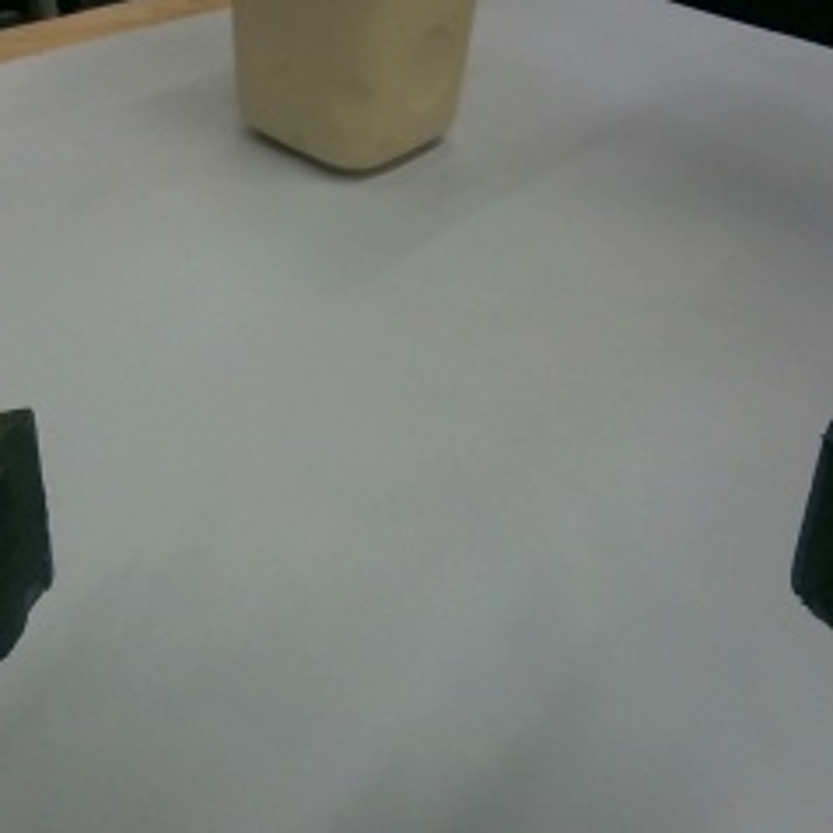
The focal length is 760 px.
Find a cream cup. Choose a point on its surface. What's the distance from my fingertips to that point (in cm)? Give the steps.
Where the fingertips would meet: pixel (414, 464), depth ≈ 11.4 cm
Cream cup: pixel (355, 75), depth ≈ 29.3 cm
Forward = object depth - fingertip depth = 29.3 - 11.4 = 17.9 cm
Right of the fingertips ≈ -0.8 cm
Down from the fingertips ≈ -13.8 cm
Straight-line distance = sqrt(forward^2 + right^2 + down^2) = sqrt(17.9^2 + (-0.8)^2 + (-13.8)^2) = 22.6 cm
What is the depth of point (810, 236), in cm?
32.2
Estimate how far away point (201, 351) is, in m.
0.240
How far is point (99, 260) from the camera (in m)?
0.271
